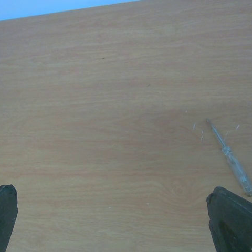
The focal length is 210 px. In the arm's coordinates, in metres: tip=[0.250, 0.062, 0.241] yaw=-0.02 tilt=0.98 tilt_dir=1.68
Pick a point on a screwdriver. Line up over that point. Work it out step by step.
Screwdriver: at (230, 158)
Going straight down, the gripper lands at: (142, 226)
Error right in the image ≈ 0.139 m
Error up in the image ≈ 0.092 m
Image right, in the arm's axes = (cos(yaw), sin(yaw)) = (cos(-0.02), sin(-0.02)) = (1.000, -0.020)
Image up, in the arm's axes = (-sin(yaw), cos(yaw)) = (0.020, 1.000)
Move = error right · image right + error up · image up = 0.139 · (1.000, -0.020) + 0.092 · (0.020, 1.000) = (0.141, 0.089) m
New position = tip + move = (0.250, 0.062) + (0.141, 0.089) = (0.391, 0.151) m
Distance to move = √(0.141² + 0.089²) = 0.167 m
Already lined up (within 0.02 m)? 0.167 ≥ 0.02, so no
